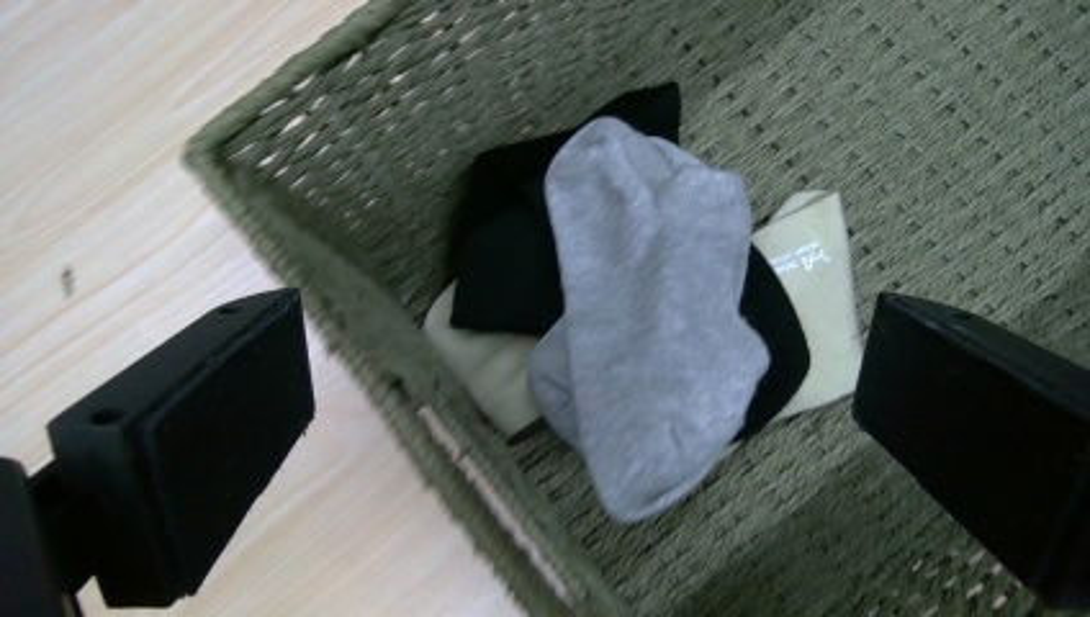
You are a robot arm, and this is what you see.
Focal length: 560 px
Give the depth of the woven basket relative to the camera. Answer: About 25.9cm
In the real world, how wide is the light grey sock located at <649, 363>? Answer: About 6.4cm
